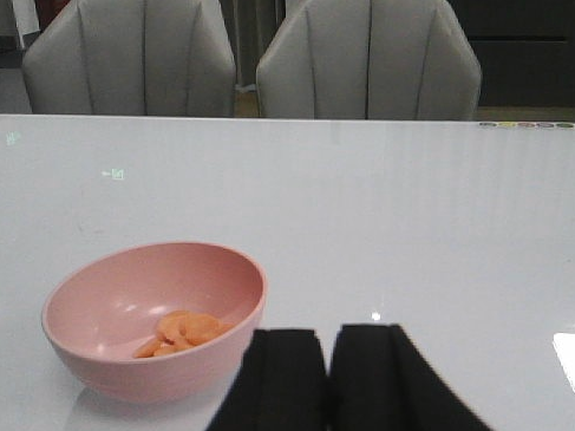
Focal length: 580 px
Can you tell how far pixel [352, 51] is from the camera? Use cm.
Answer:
131.7 cm
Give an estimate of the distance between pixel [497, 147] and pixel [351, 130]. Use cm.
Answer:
21.1 cm
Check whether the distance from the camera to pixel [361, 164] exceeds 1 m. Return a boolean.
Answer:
false
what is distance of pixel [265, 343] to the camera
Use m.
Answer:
0.118 m
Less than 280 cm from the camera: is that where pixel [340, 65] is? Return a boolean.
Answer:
true
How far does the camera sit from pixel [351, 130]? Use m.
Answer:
0.865 m
